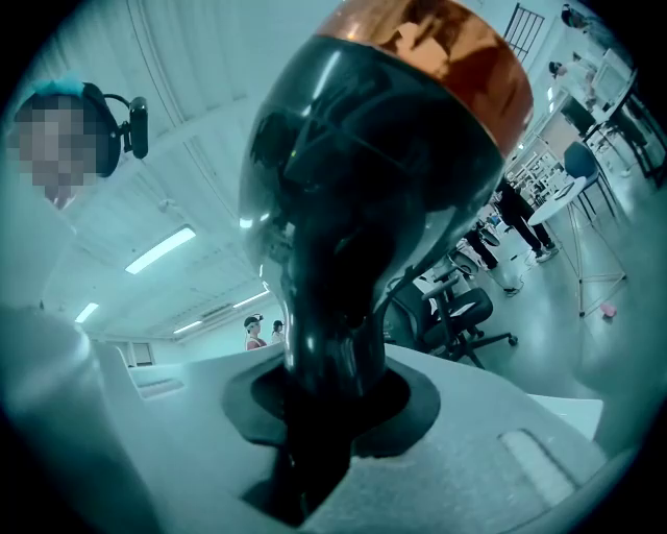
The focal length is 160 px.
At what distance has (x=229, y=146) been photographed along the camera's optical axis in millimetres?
1161

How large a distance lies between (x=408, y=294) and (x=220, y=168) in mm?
2127

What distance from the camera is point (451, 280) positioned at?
713 mm

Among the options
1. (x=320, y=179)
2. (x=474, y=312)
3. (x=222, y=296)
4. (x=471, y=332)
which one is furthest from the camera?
(x=222, y=296)

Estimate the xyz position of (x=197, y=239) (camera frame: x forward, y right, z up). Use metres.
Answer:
(1.819, -1.918, 0.321)

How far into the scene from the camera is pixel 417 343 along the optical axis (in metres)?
0.99

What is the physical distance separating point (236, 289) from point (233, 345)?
166.6 cm

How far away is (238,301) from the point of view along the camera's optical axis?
387.7 centimetres

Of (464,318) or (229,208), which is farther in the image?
(229,208)

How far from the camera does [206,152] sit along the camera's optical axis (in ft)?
3.52

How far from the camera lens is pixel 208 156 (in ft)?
3.67

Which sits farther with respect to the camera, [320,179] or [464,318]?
[464,318]

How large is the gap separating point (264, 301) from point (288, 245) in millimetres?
4924

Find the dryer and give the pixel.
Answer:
(365, 198)

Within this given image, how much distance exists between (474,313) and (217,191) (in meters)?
2.51

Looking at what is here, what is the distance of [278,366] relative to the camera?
66 mm

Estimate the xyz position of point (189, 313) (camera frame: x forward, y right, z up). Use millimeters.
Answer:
(3247, -3854, -1381)

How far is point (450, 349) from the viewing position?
76.6cm
